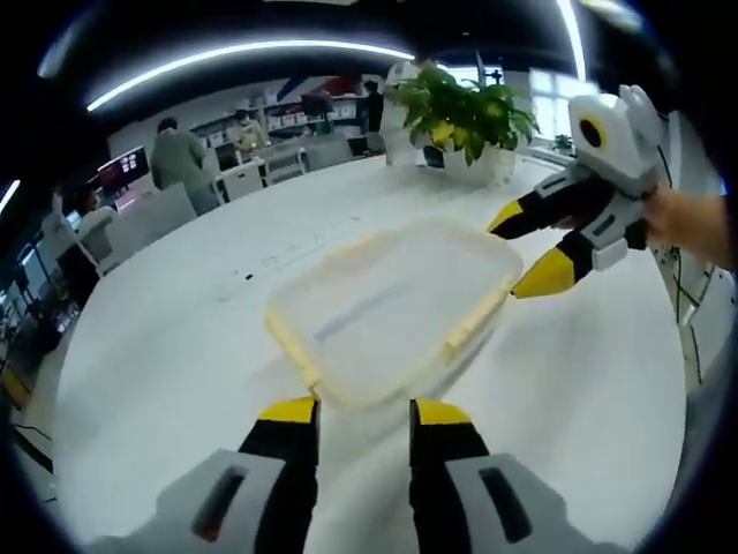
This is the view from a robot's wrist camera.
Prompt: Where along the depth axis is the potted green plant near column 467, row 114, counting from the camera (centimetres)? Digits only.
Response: 40.5

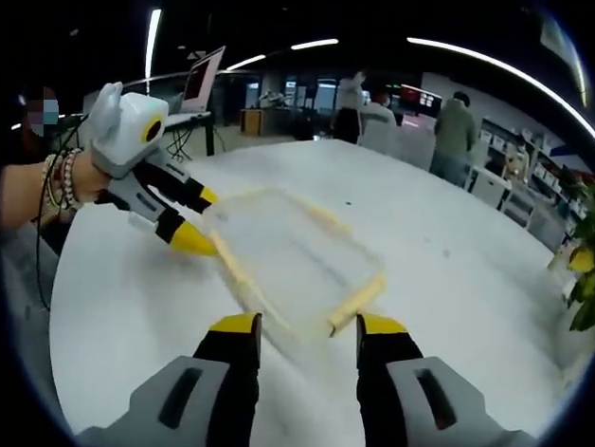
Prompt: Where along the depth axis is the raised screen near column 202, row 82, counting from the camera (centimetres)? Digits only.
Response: 53.3

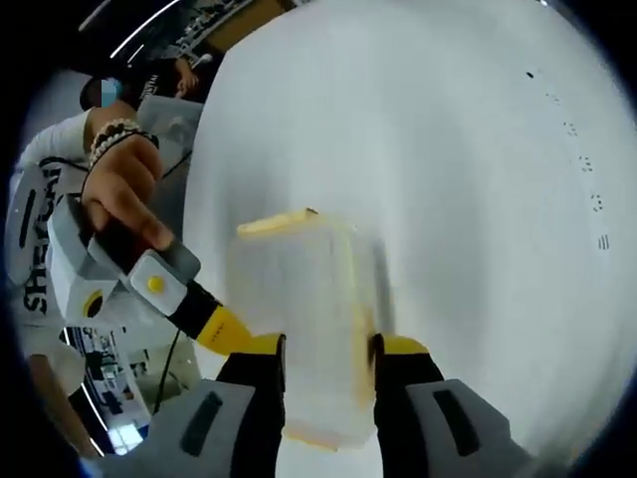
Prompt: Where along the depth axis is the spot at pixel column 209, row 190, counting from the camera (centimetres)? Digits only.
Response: 28.9

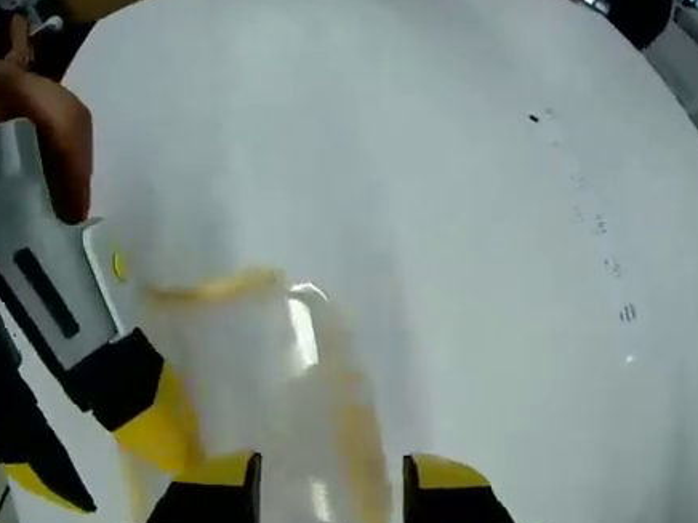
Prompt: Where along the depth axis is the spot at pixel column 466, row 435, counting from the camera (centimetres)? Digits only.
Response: 18.7

